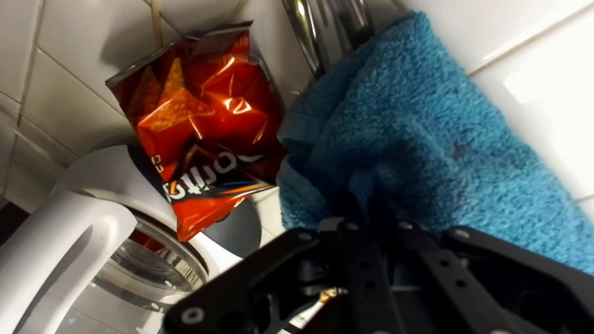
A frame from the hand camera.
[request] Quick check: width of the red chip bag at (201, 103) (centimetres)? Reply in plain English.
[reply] Side to side, the width of the red chip bag at (201, 103) is about 8.8 cm.
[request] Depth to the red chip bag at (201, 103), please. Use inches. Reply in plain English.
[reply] Seen from the camera, the red chip bag at (201, 103) lies at a depth of 8.2 in.
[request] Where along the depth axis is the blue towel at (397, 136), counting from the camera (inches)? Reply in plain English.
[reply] The range from the camera to the blue towel at (397, 136) is 6.1 in.
